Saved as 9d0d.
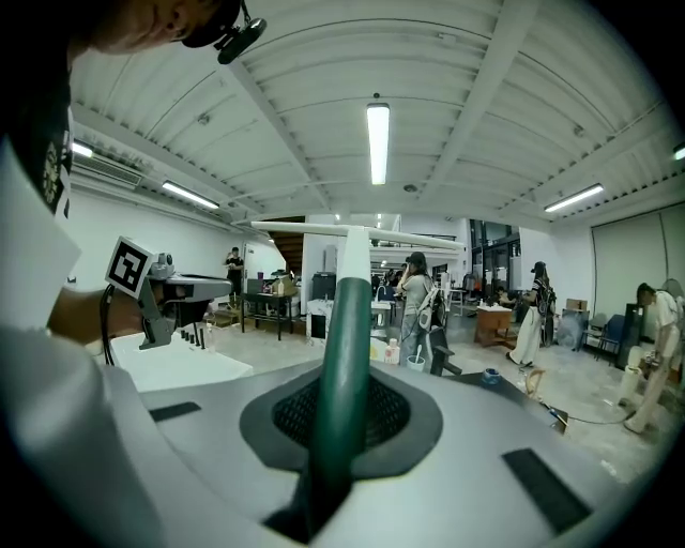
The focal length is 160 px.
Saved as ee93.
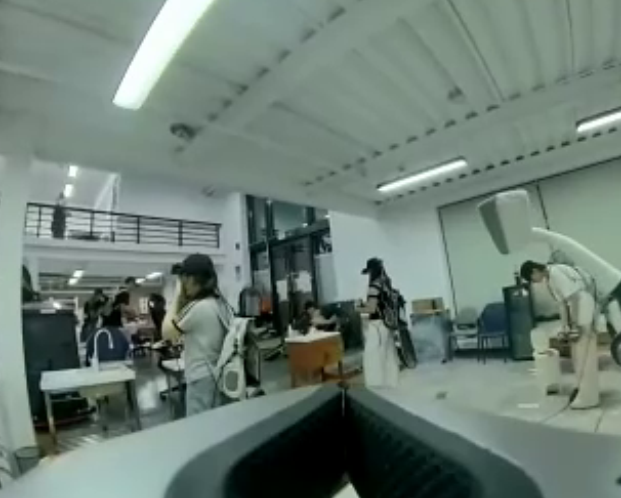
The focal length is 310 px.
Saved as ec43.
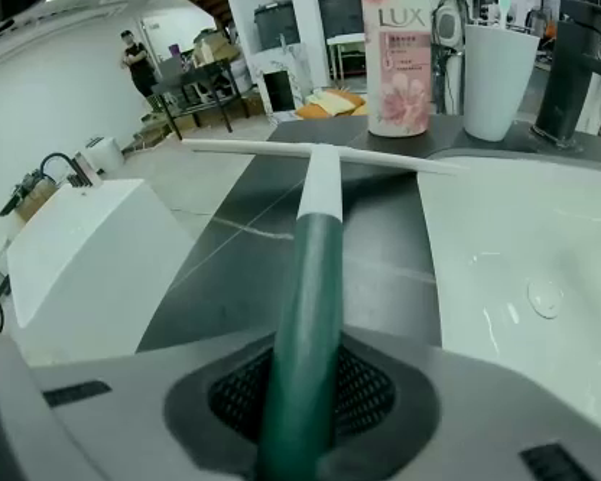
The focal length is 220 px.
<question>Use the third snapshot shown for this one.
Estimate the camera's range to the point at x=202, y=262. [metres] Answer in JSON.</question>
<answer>{"result_m": 0.17}</answer>
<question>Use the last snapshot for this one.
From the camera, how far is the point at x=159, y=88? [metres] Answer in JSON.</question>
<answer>{"result_m": 2.18}</answer>
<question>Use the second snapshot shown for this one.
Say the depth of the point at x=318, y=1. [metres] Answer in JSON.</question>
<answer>{"result_m": 1.52}</answer>
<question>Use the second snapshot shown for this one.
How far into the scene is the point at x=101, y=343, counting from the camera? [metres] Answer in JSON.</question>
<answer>{"result_m": 2.49}</answer>
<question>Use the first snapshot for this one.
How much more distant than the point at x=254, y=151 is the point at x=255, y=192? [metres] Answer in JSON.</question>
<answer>{"result_m": 0.78}</answer>
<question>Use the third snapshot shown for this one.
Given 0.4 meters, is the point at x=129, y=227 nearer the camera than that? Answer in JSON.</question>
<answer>{"result": false}</answer>
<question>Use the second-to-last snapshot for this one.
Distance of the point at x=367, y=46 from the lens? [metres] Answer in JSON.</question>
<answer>{"result_m": 1.91}</answer>
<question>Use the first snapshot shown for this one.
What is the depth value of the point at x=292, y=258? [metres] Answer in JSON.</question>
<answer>{"result_m": 5.09}</answer>
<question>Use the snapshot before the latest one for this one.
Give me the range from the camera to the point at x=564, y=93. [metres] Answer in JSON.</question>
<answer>{"result_m": 2.19}</answer>
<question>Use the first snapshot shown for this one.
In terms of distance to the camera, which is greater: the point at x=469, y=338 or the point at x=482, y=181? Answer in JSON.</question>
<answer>{"result": "point at x=469, y=338"}</answer>
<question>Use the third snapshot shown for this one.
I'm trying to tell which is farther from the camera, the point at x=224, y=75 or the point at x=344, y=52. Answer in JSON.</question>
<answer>{"result": "point at x=224, y=75"}</answer>
